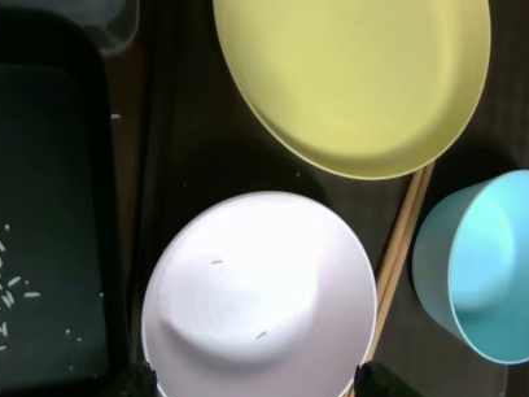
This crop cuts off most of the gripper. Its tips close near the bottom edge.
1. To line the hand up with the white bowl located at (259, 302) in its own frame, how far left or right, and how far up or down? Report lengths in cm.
right by 0.4 cm and down by 7.1 cm
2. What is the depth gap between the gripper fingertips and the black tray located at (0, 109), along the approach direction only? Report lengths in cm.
roughly 13.1 cm
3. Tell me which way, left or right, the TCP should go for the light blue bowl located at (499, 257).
right
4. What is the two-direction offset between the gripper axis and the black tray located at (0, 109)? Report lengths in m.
left by 0.119 m and up by 0.039 m
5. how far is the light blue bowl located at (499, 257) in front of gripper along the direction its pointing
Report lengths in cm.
roughly 19.6 cm
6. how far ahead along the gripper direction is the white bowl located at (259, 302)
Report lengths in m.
roughly 0.132 m
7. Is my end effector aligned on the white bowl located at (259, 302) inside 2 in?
no
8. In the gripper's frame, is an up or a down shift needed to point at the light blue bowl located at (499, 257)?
down
